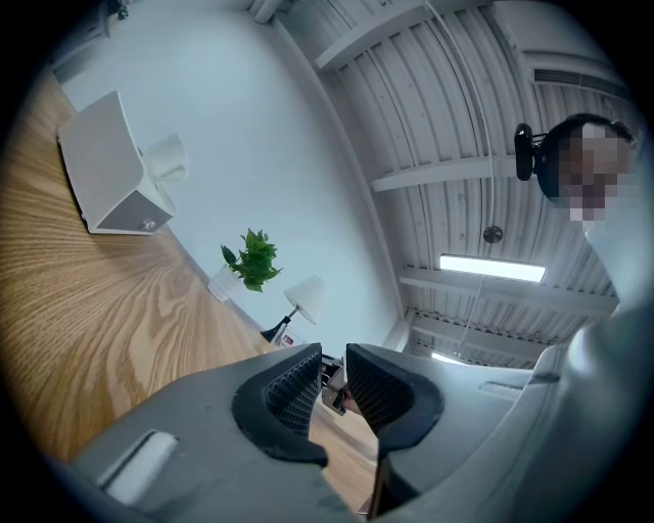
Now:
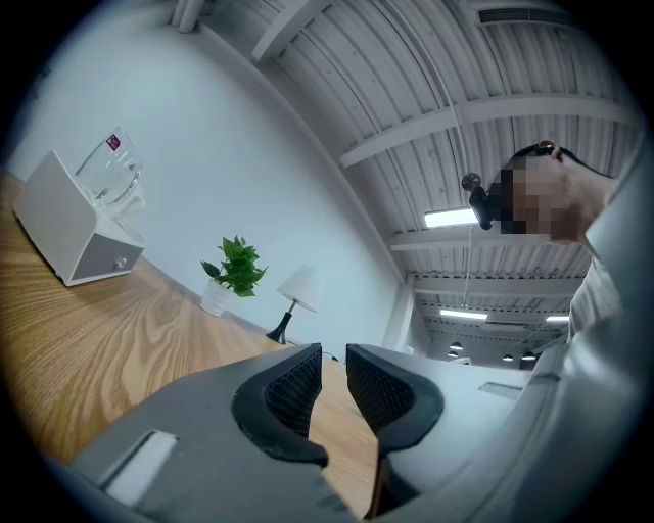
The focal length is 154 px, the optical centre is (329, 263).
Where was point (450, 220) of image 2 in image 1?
[463, 266]
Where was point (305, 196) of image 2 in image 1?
[331, 209]
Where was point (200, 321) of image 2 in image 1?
[207, 303]
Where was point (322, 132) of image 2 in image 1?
[362, 153]
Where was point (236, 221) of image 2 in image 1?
[263, 219]
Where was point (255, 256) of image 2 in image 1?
[274, 255]
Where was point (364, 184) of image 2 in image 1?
[389, 212]
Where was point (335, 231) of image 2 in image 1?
[351, 250]
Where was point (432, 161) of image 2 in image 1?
[460, 206]
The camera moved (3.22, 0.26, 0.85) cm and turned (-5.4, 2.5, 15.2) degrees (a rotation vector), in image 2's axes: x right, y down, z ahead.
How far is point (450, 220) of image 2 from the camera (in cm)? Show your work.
Match in image 1: (463, 266)
Lens distortion: too large to triangulate
Estimated depth ≈ 157.9 cm
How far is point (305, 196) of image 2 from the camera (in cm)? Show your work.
Match in image 1: (331, 209)
Lens distortion: small
With the camera's turn undone = (331, 209) rotated by (5.4, -2.5, -15.2) degrees = (308, 194)
Shift in x = 308 − 305 = 3 px, too small to triangulate
Estimated depth ≈ 152.6 cm
